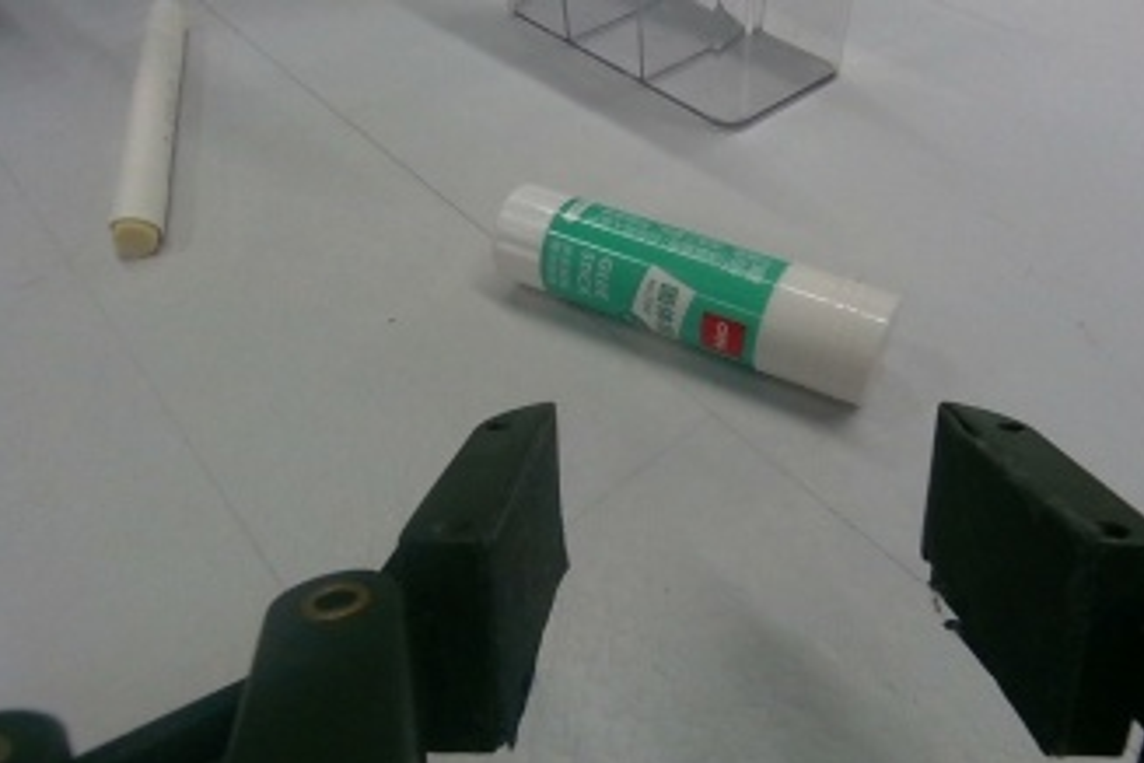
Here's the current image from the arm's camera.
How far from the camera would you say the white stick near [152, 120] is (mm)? 237 mm or so.
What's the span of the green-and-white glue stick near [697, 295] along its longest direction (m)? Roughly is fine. About 0.10 m, I think.
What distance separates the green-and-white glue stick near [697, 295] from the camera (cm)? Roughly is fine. That's 17 cm.
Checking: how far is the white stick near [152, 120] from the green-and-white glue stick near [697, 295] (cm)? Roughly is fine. About 20 cm, straight-line.
